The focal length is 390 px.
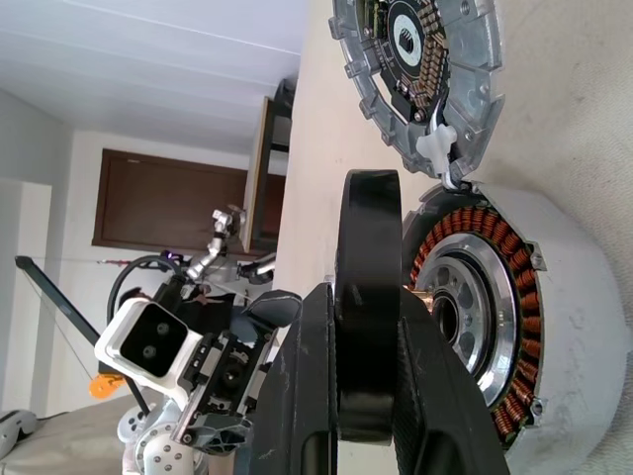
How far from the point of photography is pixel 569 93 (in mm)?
125

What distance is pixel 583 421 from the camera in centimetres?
9.9

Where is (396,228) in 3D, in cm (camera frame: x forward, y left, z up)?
(8.1, -1.7, 0.1)

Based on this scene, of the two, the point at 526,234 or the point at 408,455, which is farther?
the point at 526,234

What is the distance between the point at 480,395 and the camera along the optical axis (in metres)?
0.064

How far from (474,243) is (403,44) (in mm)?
72

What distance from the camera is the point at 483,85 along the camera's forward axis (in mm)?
101

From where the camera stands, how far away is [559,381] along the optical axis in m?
0.095

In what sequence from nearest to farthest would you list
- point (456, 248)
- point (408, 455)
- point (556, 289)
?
point (408, 455) < point (556, 289) < point (456, 248)

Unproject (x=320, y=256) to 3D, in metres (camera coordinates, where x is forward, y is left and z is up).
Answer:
(0.404, -0.009, -0.023)

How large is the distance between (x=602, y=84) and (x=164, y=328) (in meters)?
0.252

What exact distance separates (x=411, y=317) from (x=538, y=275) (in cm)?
4.0

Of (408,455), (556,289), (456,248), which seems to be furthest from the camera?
(456,248)

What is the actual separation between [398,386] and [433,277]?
7.6cm

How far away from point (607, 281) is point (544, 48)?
3.43 inches

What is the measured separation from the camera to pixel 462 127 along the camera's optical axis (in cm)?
11.6

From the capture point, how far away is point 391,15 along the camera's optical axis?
0.133 meters

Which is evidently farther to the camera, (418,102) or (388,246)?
(418,102)

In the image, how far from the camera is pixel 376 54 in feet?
0.500

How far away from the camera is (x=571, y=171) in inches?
4.76

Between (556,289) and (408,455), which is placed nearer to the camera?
(408,455)

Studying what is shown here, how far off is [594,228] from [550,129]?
3.8 cm

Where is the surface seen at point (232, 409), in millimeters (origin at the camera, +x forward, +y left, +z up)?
(249, 51, -112)
